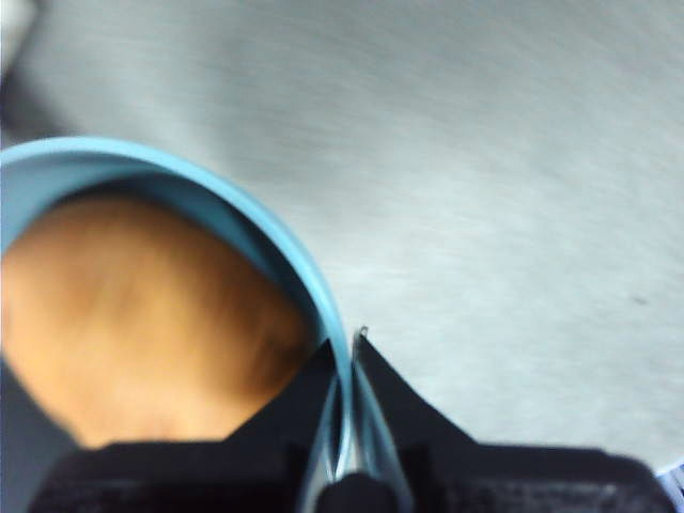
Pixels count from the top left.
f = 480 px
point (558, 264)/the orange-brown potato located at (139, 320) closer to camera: The orange-brown potato located at (139, 320)
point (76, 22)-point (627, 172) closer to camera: Point (627, 172)
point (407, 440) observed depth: 8.0 centimetres
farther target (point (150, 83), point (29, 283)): Point (150, 83)
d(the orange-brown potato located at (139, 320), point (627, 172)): 18.9 centimetres
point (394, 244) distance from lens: 23.9 centimetres
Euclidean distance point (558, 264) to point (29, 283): 19.6 centimetres
